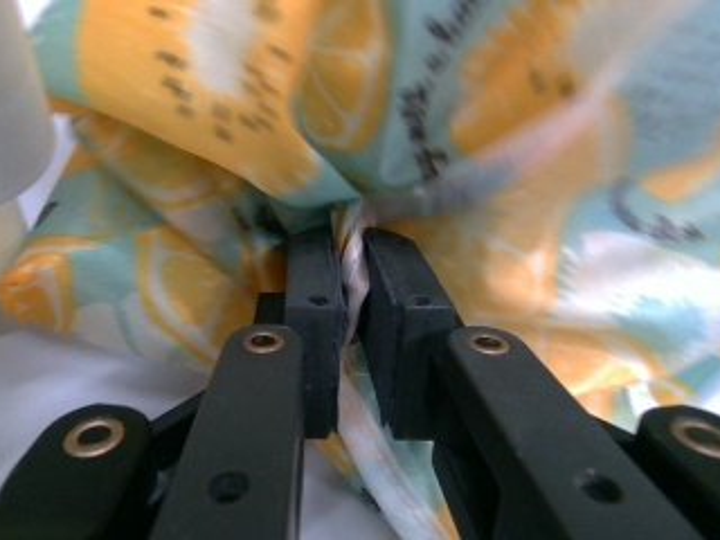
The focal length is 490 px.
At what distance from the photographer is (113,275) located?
94 mm

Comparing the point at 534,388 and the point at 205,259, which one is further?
the point at 205,259

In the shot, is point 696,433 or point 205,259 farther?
point 205,259

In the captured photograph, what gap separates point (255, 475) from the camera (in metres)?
0.051

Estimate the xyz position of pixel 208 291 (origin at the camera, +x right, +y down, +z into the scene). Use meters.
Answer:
(-0.032, 0.005, 0.102)

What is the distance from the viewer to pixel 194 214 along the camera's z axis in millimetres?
100

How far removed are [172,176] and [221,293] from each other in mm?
27

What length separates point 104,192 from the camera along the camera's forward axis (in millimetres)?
99

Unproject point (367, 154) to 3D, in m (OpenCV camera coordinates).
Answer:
(0.001, -0.025, 0.105)

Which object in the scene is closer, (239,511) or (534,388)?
(239,511)

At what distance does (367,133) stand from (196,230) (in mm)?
42

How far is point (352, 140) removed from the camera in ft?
0.343

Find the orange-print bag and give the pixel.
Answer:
[466,145]

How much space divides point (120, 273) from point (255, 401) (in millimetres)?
51

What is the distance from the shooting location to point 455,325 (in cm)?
8.2

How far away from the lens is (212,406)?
60 millimetres

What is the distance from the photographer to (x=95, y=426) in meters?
0.059

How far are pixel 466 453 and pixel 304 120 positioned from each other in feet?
0.236
